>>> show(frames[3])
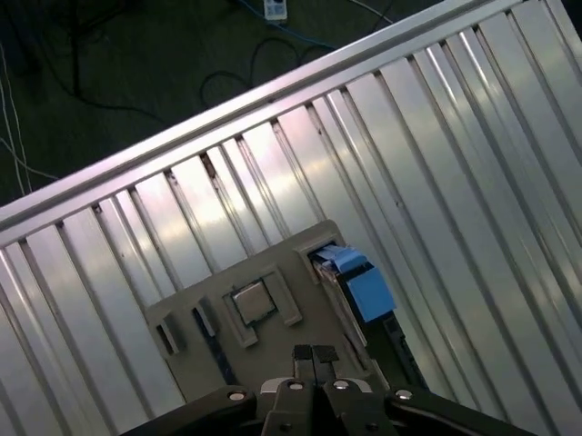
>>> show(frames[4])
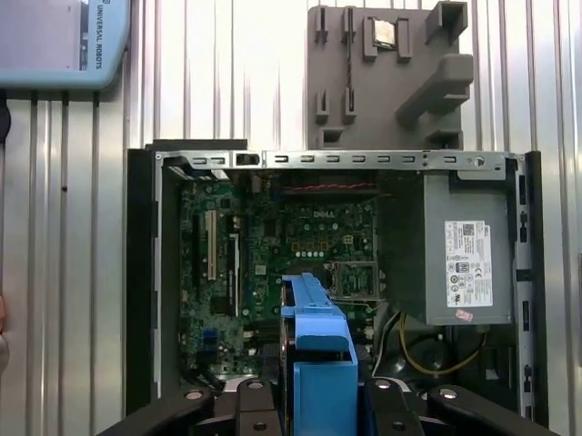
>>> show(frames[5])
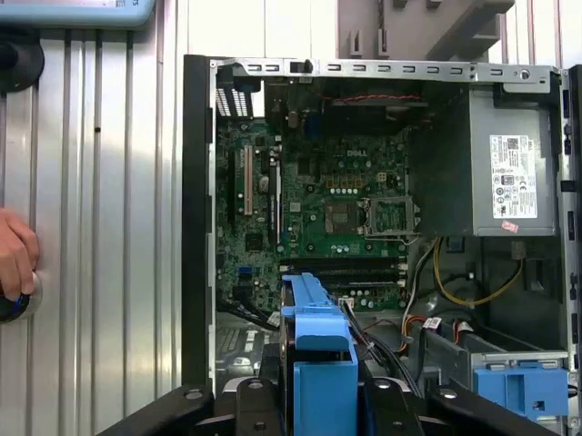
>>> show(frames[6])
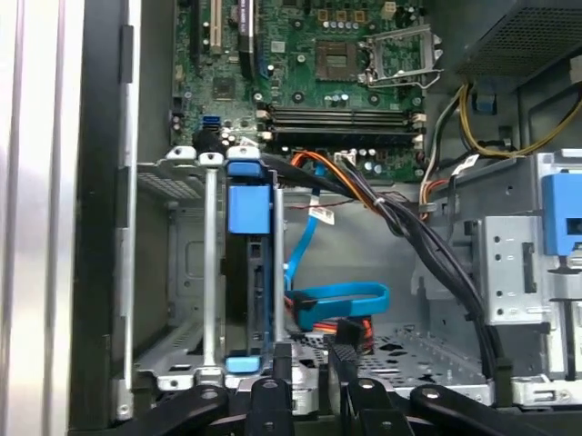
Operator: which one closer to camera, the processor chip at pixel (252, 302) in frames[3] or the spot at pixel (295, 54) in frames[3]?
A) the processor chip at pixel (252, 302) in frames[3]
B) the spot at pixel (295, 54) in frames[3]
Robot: A
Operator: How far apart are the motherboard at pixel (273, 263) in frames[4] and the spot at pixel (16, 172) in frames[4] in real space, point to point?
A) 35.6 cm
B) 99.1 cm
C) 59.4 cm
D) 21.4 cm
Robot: A
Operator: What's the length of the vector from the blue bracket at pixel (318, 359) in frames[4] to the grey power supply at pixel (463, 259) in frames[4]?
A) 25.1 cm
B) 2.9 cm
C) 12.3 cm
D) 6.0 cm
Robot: A
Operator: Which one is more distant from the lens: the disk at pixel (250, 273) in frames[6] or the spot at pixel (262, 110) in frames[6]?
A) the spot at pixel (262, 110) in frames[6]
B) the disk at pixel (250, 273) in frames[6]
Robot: A
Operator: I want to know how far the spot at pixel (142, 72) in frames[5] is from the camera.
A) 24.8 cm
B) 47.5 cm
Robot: B
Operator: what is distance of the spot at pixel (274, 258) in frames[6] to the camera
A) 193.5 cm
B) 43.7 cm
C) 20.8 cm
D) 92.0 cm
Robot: C
